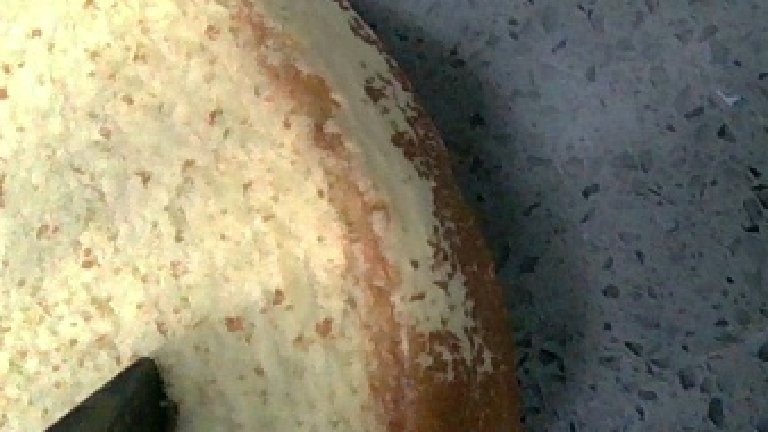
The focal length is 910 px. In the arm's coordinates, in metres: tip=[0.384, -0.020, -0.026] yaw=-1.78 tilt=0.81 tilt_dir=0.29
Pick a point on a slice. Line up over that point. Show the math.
Slice: pixel (55, 214)
Where the gripper would land: (514, 381)
Error right in the picture ≈ -0.052 m
Error up in the picture ≈ 0.019 m
Picture right, in the arm's axes = (cos(yaw), sin(yaw)) = (cos(-1.78), sin(-1.78)) = (-0.208, -0.978)
Picture up, in the arm's axes = (-sin(yaw), cos(yaw)) = (0.978, -0.208)
Move = error right × picture right + error up × picture up = -0.052 × (-0.208, -0.978) + 0.019 × (0.978, -0.208) = (0.029, 0.047) m
Target = tip + move = (0.384, -0.020) + (0.029, 0.047) = (0.413, 0.027) m
Length of the move = √(0.029² + 0.047²) = 0.055 m
Lined up already (within 0.02 m)? 0.055 ≥ 0.02, so no
